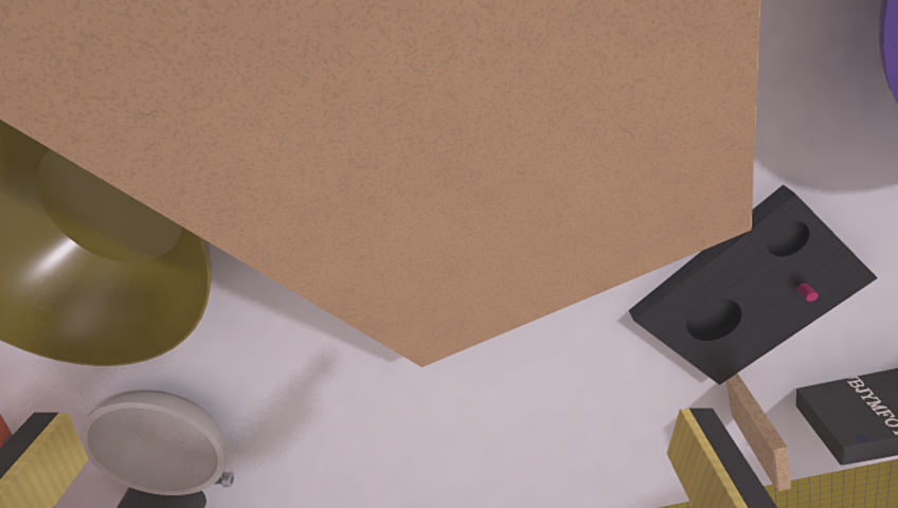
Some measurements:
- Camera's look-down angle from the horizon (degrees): 59°
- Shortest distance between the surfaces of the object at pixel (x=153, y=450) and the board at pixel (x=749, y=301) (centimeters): 25 centimetres
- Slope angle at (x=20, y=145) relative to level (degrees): 49°
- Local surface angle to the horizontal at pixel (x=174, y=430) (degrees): 0°
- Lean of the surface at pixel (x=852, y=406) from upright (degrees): 0°
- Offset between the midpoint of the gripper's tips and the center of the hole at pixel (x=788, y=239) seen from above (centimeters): 18 centimetres
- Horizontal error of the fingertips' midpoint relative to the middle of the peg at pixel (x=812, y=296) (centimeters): 21 centimetres
